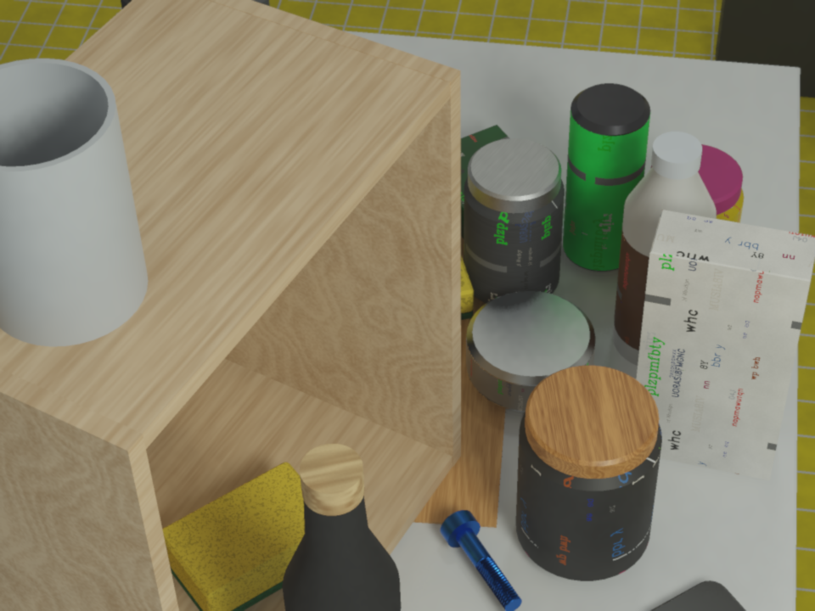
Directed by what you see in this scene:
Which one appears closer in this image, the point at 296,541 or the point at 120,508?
the point at 120,508

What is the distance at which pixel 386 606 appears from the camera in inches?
34.21

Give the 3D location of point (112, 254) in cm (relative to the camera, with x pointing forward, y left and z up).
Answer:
(74.2, 12.6, 2.2)

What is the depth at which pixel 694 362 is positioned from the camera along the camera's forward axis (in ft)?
3.41

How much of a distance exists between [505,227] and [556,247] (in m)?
0.05

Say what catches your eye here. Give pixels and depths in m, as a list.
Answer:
- can (525, 344): 1.133 m
- sponge (238, 542): 1.018 m

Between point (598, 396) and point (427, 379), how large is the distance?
0.12m

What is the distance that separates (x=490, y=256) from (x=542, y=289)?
5.0 cm

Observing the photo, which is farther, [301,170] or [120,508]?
[301,170]

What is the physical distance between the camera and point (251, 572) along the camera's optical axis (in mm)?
1004

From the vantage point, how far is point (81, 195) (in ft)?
2.33

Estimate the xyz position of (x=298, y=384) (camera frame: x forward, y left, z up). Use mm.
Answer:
(1138, 72, -52)

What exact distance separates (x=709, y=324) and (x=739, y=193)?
169 mm

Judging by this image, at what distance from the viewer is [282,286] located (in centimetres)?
79.5

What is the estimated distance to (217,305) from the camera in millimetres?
777

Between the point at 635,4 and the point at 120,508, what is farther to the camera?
the point at 635,4

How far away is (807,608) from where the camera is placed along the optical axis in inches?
76.19

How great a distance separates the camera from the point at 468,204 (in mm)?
1154
